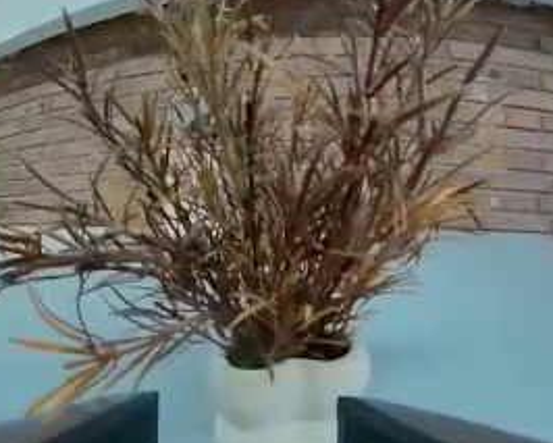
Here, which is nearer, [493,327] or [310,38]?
[493,327]

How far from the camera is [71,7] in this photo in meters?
0.705

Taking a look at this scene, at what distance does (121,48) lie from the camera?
83.8cm

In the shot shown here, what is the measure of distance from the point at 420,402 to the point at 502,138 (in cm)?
84.4

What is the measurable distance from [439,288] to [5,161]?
1414mm

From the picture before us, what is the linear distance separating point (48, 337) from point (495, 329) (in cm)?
49.7

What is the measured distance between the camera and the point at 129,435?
64 mm

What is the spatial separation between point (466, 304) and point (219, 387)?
1.139 feet

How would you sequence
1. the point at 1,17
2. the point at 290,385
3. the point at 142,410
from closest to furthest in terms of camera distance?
the point at 142,410, the point at 290,385, the point at 1,17

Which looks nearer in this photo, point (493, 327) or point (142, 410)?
point (142, 410)

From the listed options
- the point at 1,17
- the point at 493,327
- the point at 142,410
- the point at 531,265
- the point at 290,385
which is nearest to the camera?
the point at 142,410

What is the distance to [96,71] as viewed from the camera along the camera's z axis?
0.856 metres

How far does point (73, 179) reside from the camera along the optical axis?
929 mm

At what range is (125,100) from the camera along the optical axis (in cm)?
86.7

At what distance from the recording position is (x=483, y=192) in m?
0.795

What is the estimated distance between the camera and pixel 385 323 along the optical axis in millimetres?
328

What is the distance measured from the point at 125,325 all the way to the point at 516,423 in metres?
0.373

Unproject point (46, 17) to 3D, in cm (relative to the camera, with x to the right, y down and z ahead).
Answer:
(-66.8, -63.1, 71.6)

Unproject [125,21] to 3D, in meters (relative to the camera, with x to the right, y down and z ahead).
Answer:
(-0.447, -0.624, 0.820)

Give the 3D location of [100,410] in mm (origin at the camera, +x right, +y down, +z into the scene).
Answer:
(-42, 45, 61)

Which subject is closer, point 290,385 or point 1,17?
point 290,385

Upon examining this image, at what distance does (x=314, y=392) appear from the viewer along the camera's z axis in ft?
0.432

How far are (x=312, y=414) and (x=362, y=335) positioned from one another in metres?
0.186
